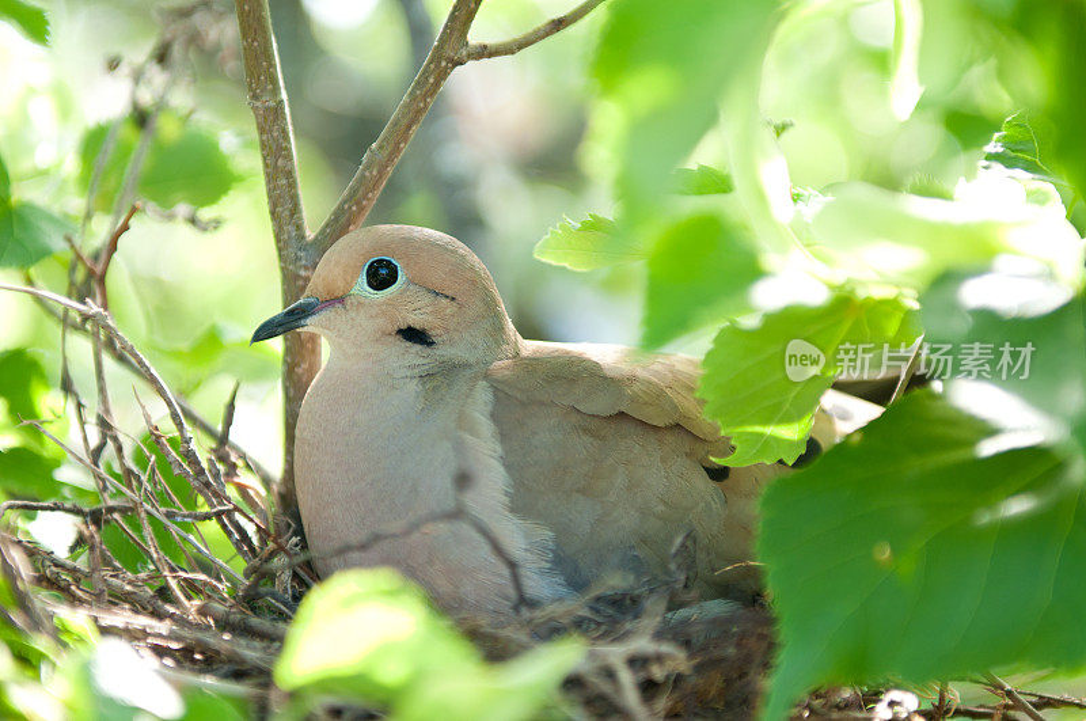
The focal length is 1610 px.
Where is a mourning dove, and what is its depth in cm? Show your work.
Pixel: (497, 437)
Endpoints: (257, 331), (750, 551)
Apparent size = √((750 - 257)² + (551 - 331)²) = 540 px
True size ≈ 17.9 cm
Distance = focal length · true size / apparent size = 1610 · 17.9 / 540 = 53.4 cm
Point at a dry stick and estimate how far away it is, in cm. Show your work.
Pixel: (183, 435)
Endpoints: (91, 304), (251, 557)
Apparent size = √((251 - 91)² + (557 - 304)²) = 299 px
True size ≈ 9.2 cm
Distance = focal length · true size / apparent size = 1610 · 9.2 / 299 = 49.5 cm
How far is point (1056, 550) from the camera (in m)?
0.36
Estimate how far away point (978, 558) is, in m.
0.37
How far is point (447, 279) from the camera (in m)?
0.56
